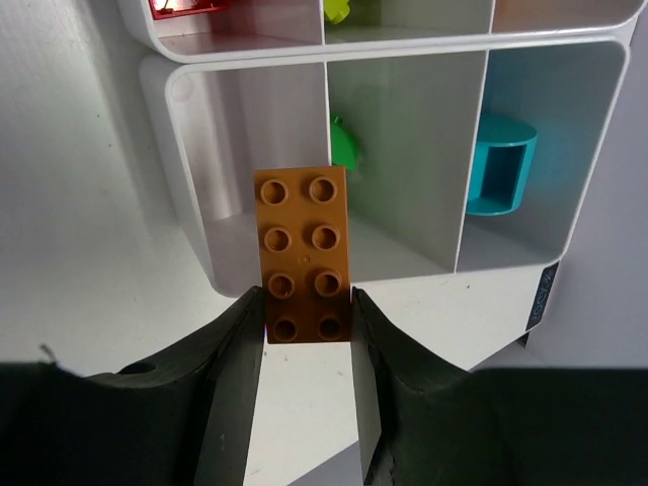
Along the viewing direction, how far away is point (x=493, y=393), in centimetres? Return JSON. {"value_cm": 3.2}
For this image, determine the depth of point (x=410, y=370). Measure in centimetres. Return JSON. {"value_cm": 7.2}
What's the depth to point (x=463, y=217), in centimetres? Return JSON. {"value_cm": 16.5}
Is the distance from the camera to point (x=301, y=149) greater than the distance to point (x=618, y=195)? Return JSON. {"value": false}
